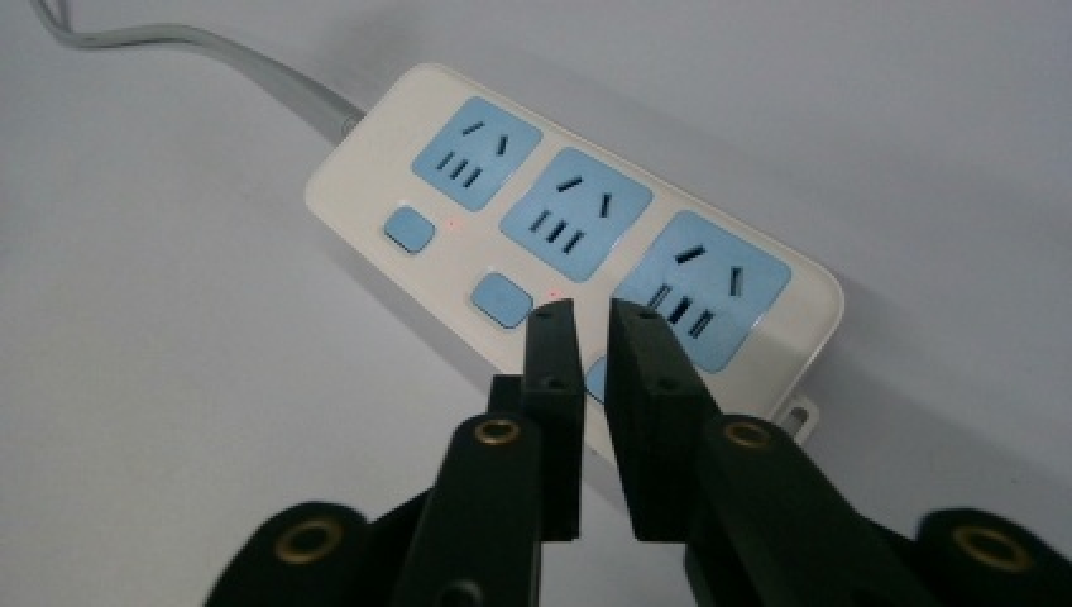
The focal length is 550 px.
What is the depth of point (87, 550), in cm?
19.9
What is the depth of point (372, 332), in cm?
19.5
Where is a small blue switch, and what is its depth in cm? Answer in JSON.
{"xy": [501, 297], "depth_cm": 15.5}
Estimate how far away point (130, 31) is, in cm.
31.1
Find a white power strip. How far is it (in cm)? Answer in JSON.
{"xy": [504, 218], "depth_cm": 16.3}
